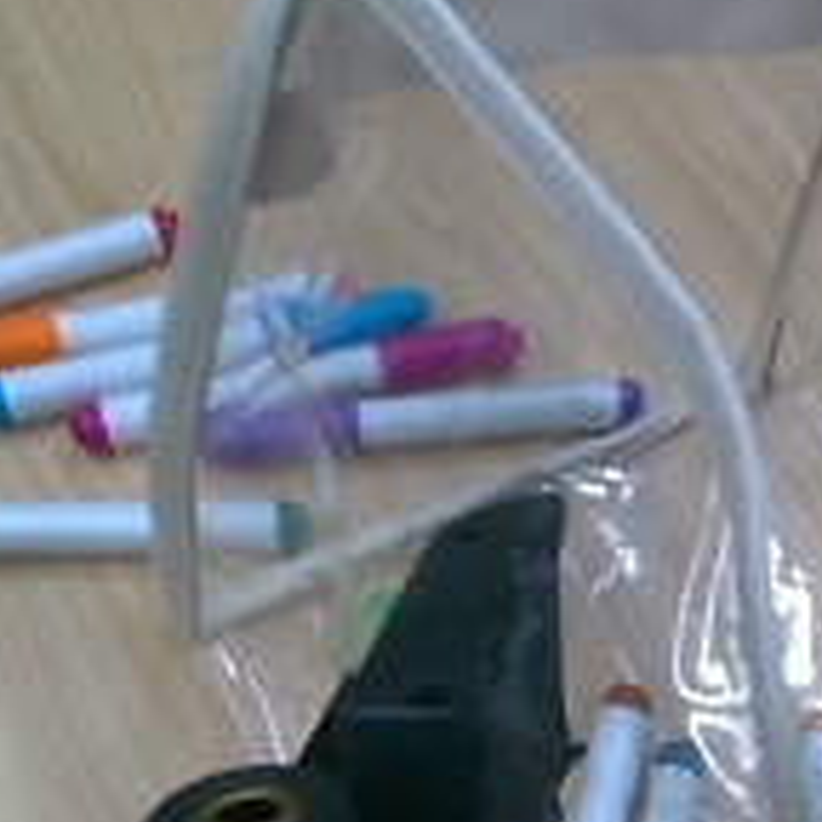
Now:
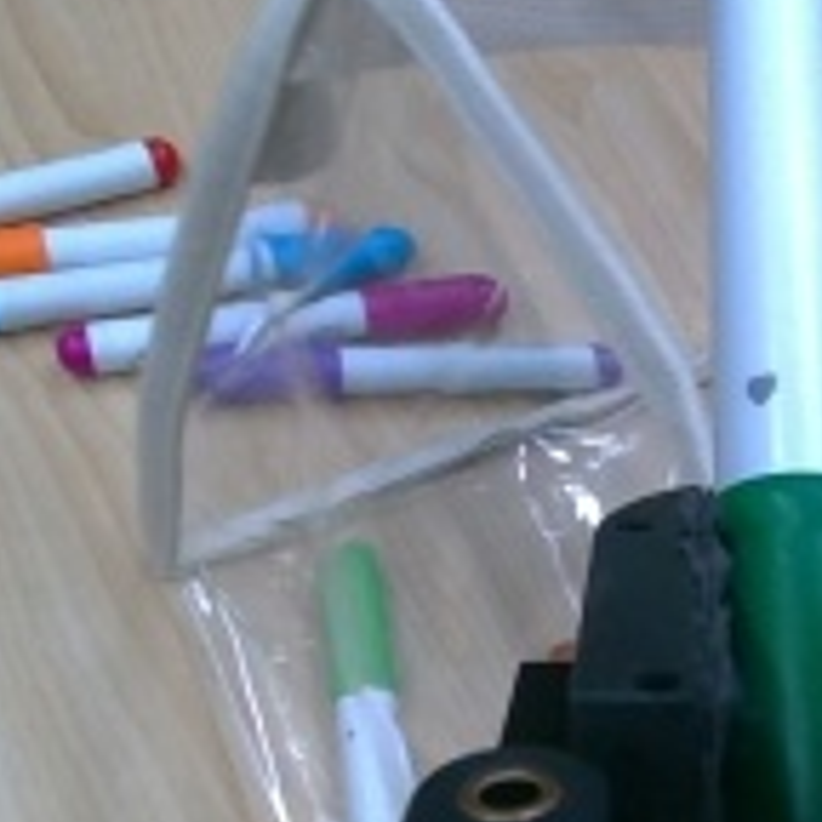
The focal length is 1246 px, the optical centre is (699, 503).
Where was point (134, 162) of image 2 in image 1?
[139, 232]
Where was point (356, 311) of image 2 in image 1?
[371, 362]
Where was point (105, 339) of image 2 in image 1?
[119, 413]
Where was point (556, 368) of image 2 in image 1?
[575, 407]
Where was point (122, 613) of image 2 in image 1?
[146, 682]
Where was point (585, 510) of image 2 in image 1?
[615, 546]
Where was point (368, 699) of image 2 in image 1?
hidden
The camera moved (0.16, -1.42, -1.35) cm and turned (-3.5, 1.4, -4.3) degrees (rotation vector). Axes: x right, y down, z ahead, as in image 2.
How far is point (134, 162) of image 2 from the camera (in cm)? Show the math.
Same point in image 1: (139, 232)
Lens distortion: small
With the camera's turn undone = (139, 232) rotated by (3.5, -1.4, 4.3) degrees = (118, 104)
Disparity in y = 104 - 162 = -58 px
Pixels from centre = 104 - 503 = -399 px
Depth = (focal length × move down - pixels from centre × move ahead) / disparity = (1246 × (-1.42) - (-399) × (-1.35)) / (-58) = (-1769.32 - 538.65) / (-58) = -2307.97 / (-58) = 39.8 cm
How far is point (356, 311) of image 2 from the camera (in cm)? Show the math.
Same point in image 1: (371, 362)
Lens distortion: small
With the camera's turn undone = (371, 362) rotated by (3.5, -1.4, 4.3) degrees = (350, 257)
Disparity in y = 257 - 311 = -54 px
Pixels from centre = 257 - 503 = -246 px
Depth = (focal length × move down - pixels from centre × move ahead) / disparity = (1246 × (-1.42) - (-246) × (-1.35)) / (-54) = (-1769.32 - 332.1) / (-54) = -2101.42 / (-54) = 38.9 cm
